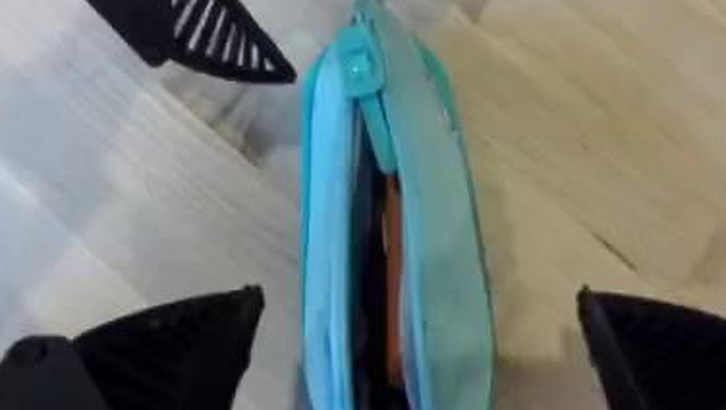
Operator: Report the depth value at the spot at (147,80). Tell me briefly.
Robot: The camera sees the spot at (147,80) at a depth of 40.8 centimeters.
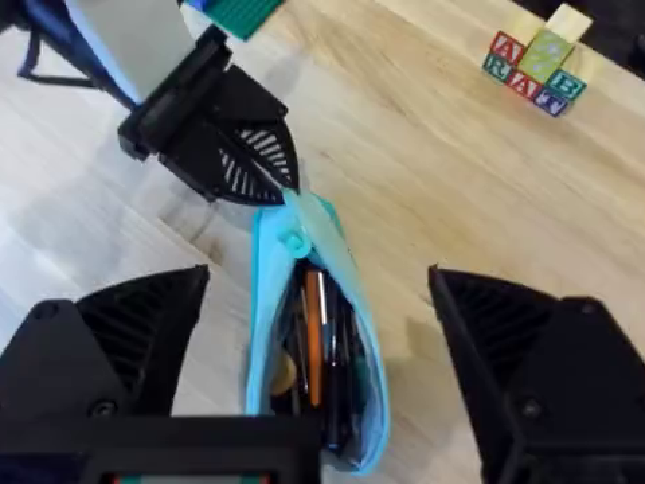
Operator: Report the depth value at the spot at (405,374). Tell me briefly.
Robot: The camera sees the spot at (405,374) at a depth of 42.5 centimeters.
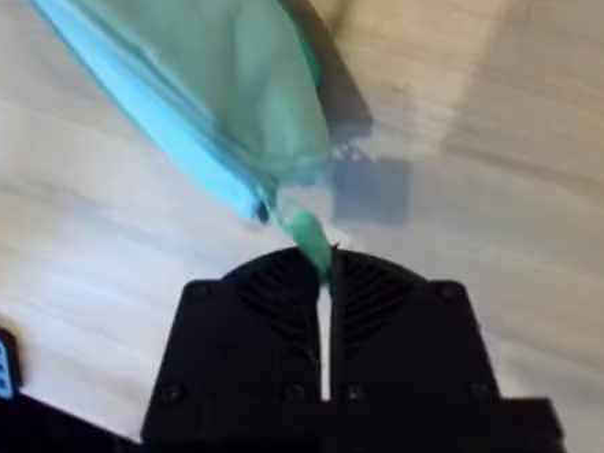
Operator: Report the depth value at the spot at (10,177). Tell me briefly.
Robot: The camera sees the spot at (10,177) at a depth of 31.9 centimeters.
